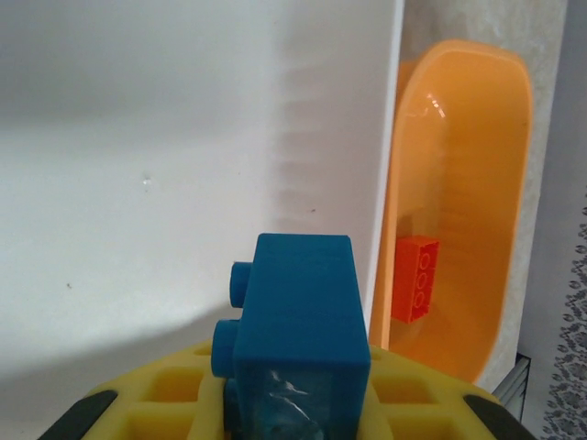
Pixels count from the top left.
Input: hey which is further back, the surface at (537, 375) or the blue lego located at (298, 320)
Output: surface at (537, 375)
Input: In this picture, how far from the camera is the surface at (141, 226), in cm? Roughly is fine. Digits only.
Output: 16
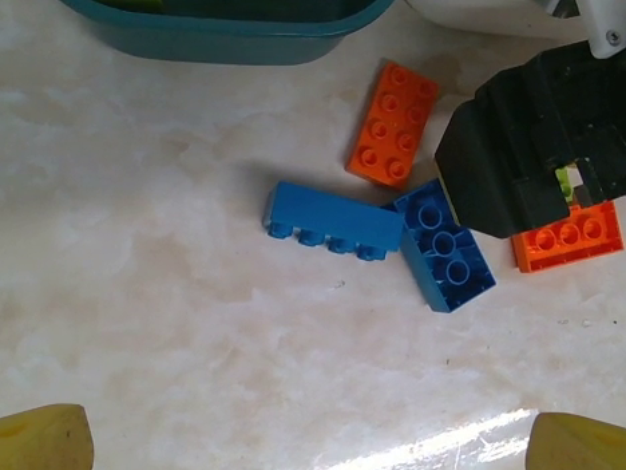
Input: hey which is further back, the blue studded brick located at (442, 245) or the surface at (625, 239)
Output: surface at (625, 239)
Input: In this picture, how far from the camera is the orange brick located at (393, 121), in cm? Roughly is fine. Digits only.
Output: 28
